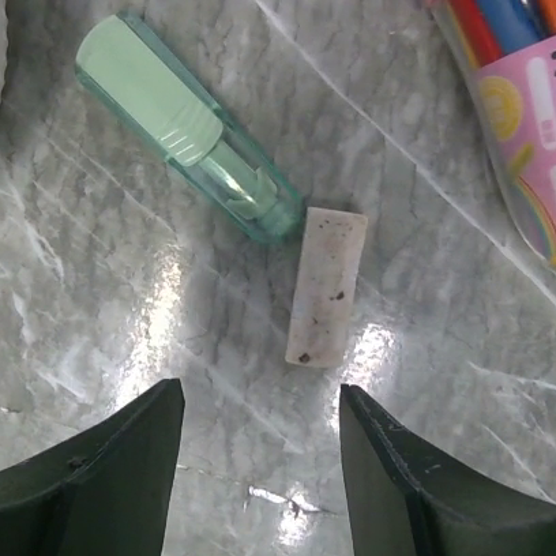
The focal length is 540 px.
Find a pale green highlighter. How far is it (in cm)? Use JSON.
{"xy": [188, 127], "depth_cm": 16.6}
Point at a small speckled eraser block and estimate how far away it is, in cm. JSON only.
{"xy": [325, 284], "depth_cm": 18.1}
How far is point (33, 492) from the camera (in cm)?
7.3
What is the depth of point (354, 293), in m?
0.194
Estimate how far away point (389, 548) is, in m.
0.081
